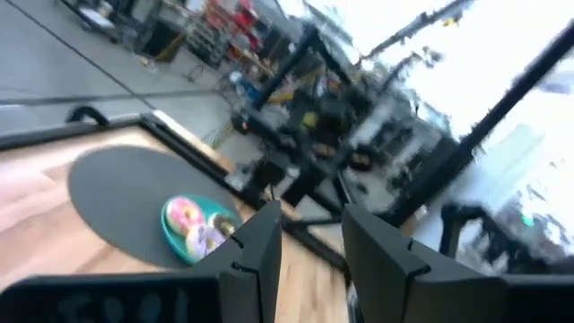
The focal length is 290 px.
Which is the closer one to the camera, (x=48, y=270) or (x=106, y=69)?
(x=48, y=270)

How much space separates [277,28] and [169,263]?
4375 millimetres

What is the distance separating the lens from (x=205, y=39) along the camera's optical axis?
14.230ft

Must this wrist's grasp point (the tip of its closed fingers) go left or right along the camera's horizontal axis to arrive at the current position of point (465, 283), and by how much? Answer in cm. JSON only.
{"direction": "right", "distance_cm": 1.7}

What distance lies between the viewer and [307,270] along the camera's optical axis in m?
0.665

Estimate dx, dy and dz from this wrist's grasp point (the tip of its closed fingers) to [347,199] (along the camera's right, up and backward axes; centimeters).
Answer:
(19.2, -10.4, -90.5)

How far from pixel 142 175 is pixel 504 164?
3712 mm

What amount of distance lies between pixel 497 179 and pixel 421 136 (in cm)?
94.2

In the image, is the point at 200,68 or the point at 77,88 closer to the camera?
the point at 77,88

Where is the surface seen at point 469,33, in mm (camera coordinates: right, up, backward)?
(1735, 1260, -2774)

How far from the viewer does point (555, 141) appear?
9.621 ft

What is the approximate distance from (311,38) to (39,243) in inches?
37.35

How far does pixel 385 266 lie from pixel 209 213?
0.560m

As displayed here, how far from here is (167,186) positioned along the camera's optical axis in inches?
24.00

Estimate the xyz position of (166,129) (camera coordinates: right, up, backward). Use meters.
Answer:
(-0.337, 0.095, -0.792)

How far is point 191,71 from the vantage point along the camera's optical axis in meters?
4.123

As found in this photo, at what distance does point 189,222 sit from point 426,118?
12.040ft

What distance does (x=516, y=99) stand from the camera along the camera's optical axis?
2.044 ft

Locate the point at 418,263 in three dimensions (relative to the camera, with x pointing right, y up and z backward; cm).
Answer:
(2.9, -2.2, -6.4)

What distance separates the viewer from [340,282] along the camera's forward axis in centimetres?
70.5

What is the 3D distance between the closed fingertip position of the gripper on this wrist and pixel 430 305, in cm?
5.9

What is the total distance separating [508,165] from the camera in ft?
10.312

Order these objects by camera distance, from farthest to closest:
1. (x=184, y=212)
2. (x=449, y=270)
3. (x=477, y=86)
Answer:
(x=477, y=86) → (x=184, y=212) → (x=449, y=270)

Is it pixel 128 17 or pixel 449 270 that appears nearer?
pixel 449 270

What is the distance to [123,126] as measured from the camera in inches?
27.14

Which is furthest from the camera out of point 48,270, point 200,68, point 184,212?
point 200,68

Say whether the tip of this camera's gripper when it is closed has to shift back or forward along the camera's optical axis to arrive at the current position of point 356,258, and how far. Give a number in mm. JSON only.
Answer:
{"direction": "back", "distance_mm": 22}
